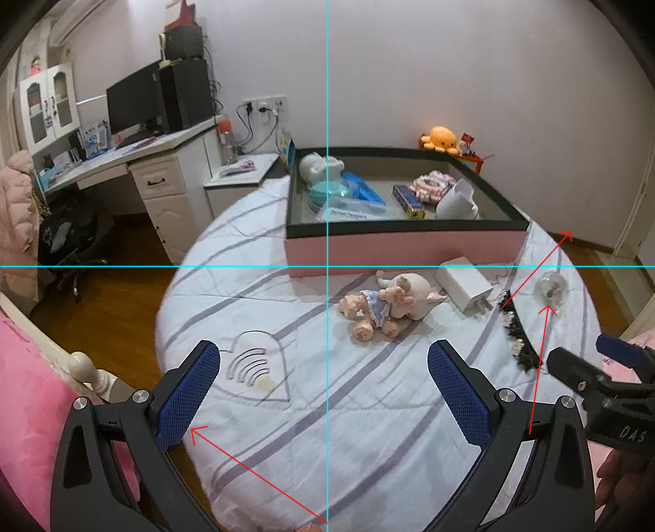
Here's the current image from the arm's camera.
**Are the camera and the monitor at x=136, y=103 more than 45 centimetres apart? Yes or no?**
yes

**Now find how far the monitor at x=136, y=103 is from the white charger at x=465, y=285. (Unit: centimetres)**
174.5 centimetres

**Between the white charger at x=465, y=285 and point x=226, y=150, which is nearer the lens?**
the white charger at x=465, y=285

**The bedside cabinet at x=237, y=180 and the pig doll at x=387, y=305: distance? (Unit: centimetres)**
111.4 centimetres

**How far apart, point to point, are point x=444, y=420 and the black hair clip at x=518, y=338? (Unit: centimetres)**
11.0 centimetres

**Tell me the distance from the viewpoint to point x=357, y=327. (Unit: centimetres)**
18.8 centimetres

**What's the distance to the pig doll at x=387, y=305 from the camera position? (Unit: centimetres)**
18.9 centimetres

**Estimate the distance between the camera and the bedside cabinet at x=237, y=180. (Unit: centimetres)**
110.4 centimetres

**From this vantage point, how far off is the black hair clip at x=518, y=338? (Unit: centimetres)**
17.4 centimetres

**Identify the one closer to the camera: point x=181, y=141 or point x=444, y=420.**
point x=444, y=420

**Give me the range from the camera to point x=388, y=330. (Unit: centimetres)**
19.2 centimetres

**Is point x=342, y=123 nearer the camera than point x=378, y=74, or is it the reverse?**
point x=378, y=74

